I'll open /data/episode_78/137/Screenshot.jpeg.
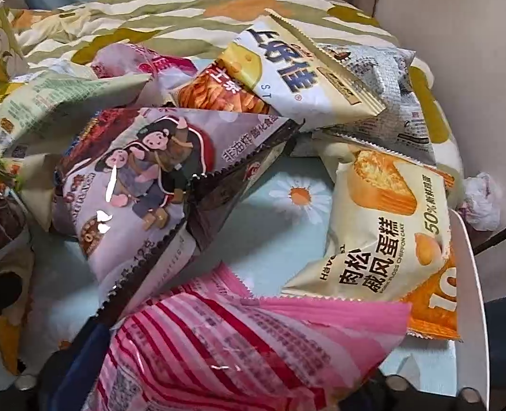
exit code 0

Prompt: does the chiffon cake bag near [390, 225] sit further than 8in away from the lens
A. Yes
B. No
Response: B. No

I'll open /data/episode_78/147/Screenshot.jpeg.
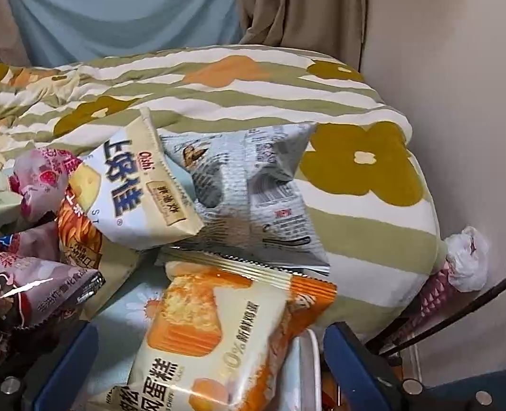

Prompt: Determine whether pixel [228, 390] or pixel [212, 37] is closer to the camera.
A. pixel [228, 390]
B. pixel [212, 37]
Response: A. pixel [228, 390]

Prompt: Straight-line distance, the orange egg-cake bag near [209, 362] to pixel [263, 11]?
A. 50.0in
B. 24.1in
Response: A. 50.0in

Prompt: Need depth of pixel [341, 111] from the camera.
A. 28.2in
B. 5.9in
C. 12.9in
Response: A. 28.2in

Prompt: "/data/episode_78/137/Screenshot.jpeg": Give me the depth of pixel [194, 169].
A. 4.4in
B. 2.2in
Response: A. 4.4in

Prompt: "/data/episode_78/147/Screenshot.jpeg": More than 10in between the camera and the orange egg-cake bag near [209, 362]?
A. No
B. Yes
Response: A. No

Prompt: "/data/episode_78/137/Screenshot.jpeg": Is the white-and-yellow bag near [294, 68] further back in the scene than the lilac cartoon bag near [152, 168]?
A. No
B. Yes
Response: B. Yes

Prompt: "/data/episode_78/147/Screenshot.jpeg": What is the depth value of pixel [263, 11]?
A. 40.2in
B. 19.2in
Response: A. 40.2in

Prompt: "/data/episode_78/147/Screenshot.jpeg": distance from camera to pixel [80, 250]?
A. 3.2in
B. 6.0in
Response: B. 6.0in

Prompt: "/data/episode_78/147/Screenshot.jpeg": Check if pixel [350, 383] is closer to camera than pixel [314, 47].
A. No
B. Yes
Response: B. Yes

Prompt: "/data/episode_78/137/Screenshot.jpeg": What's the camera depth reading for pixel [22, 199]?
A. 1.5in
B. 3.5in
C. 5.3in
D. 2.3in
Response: C. 5.3in

